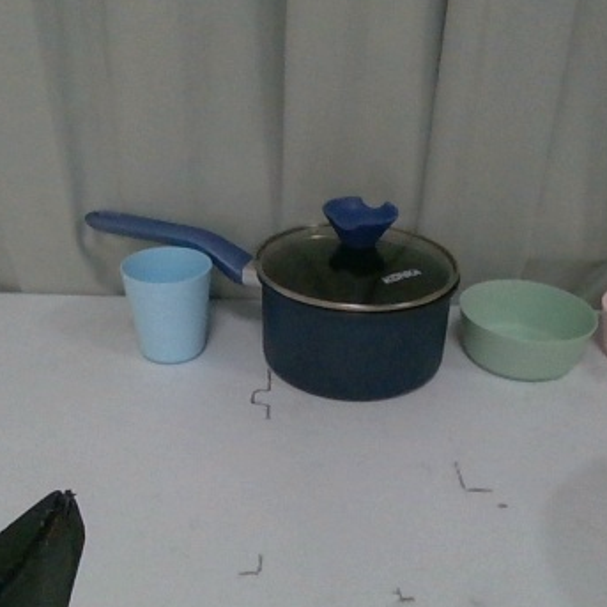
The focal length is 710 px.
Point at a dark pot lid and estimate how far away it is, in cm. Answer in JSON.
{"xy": [402, 273], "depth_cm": 56.9}
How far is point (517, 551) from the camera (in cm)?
44.7
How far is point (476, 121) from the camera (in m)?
0.597
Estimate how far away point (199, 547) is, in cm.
44.6
